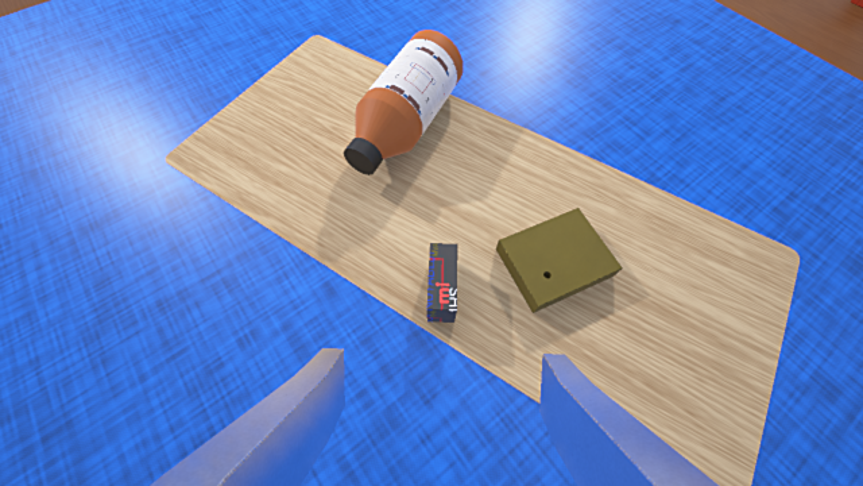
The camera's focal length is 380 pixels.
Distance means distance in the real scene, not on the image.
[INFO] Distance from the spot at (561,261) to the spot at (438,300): 10 cm
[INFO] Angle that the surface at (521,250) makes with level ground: 0°
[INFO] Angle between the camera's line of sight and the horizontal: 63°
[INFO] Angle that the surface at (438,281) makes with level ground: 0°
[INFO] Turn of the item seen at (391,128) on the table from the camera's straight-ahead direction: 27°
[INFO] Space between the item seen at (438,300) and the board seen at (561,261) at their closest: 3 cm
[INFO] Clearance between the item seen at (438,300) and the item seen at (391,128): 8 cm
